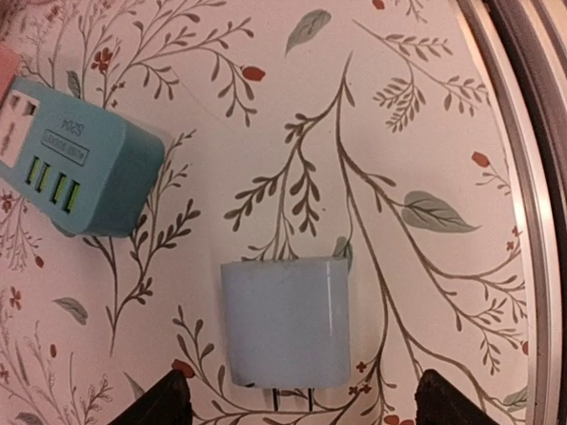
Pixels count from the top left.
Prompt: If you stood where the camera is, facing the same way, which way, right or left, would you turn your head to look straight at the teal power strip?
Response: left

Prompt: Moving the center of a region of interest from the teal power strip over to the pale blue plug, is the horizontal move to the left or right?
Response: right

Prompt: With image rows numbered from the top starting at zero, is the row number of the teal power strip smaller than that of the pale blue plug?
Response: yes

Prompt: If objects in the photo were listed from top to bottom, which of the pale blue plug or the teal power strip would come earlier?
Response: the teal power strip

